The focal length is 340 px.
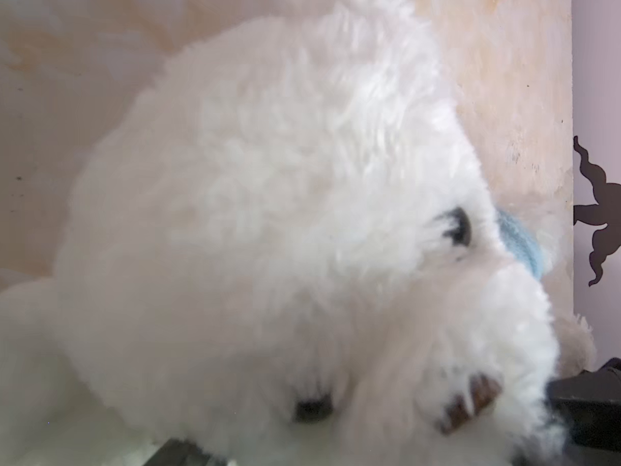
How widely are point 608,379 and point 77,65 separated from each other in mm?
270

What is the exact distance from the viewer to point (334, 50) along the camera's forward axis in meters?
0.071

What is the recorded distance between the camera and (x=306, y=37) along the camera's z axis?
73 mm

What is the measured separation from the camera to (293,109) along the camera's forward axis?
0.221ft

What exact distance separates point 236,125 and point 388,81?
0.108 ft

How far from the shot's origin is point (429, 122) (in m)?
0.073

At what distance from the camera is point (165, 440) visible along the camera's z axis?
8.1cm

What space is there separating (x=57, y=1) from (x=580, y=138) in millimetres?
724

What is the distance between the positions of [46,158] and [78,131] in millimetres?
12

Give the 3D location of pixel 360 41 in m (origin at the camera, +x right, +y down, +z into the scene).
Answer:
(0.011, -0.039, 0.073)

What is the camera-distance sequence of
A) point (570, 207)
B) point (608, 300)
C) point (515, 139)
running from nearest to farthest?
point (515, 139)
point (570, 207)
point (608, 300)

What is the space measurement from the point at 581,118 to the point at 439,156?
689mm

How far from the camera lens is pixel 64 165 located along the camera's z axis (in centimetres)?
11.6

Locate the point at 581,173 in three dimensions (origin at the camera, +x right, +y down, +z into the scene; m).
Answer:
(0.494, -0.102, 0.559)

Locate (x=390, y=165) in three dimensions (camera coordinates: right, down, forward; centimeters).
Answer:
(1.7, -1.3, 6.8)

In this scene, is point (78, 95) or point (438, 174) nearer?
point (438, 174)

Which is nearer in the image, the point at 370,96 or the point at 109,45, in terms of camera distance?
the point at 370,96

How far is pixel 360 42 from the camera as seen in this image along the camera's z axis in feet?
0.239

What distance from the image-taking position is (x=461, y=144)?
0.076 meters

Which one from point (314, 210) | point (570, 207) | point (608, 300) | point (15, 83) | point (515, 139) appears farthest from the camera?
point (608, 300)

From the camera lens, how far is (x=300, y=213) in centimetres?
6.7

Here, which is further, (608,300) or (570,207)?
(608,300)

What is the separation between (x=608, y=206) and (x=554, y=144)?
8.13 inches
